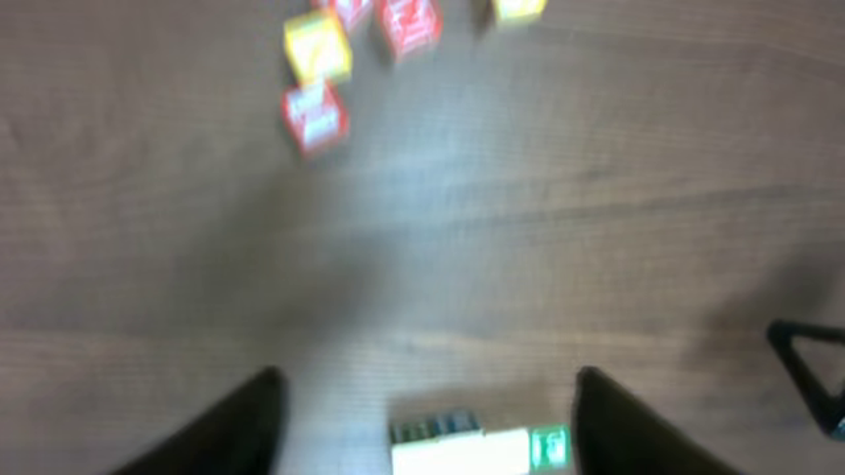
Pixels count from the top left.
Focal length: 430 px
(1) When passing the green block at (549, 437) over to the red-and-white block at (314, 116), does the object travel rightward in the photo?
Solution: no
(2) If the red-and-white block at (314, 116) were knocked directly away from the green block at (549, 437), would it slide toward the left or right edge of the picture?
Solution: left
